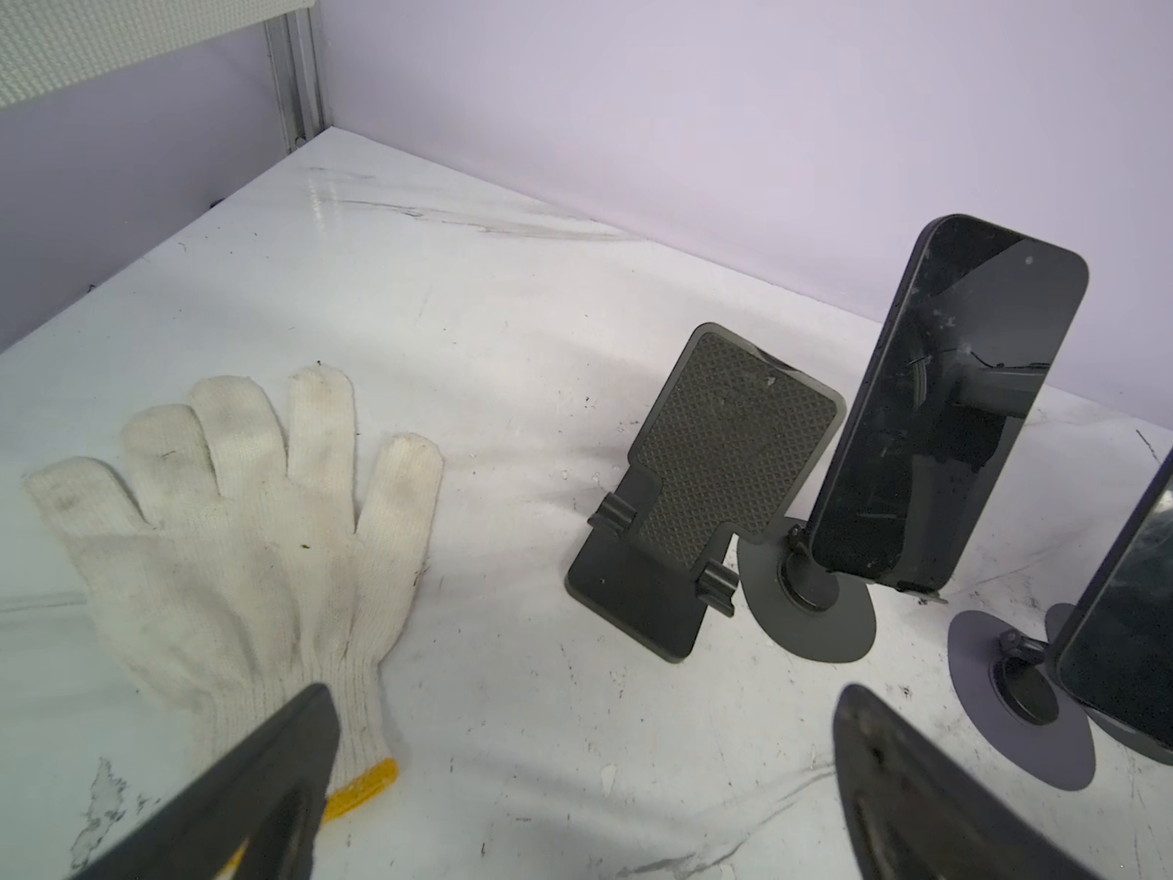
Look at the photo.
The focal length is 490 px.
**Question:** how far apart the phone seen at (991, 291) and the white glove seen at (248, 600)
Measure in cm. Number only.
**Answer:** 32.5

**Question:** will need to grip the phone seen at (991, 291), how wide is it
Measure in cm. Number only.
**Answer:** 7.3

